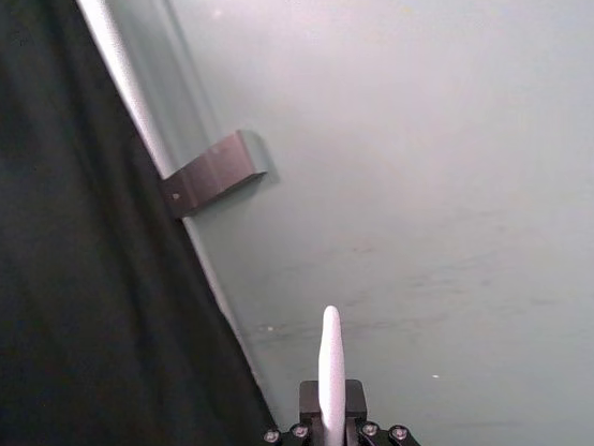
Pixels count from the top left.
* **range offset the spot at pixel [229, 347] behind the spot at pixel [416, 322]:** 21.8 cm
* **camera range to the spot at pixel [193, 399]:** 89.4 cm
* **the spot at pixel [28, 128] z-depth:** 84.1 cm
